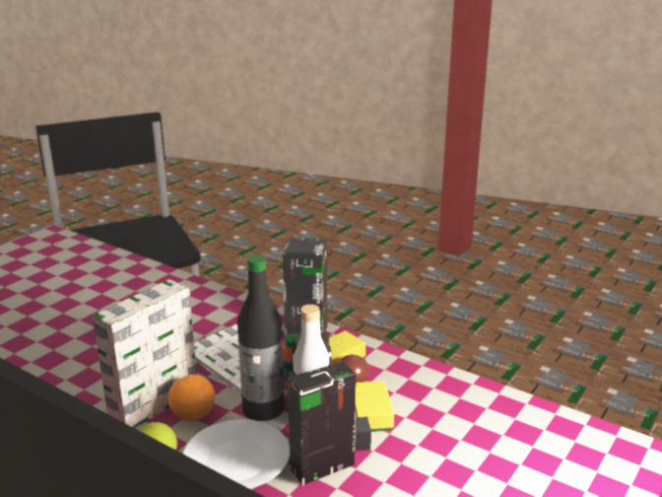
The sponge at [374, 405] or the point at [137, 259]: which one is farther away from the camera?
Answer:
the point at [137, 259]
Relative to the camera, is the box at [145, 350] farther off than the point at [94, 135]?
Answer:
no
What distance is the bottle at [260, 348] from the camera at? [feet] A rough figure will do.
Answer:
4 ft
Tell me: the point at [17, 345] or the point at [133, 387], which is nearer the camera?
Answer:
the point at [133, 387]
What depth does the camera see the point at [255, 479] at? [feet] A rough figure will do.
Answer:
4 ft
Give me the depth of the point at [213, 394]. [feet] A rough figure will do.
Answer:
4 ft
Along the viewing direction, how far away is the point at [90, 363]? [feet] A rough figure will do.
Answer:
5 ft
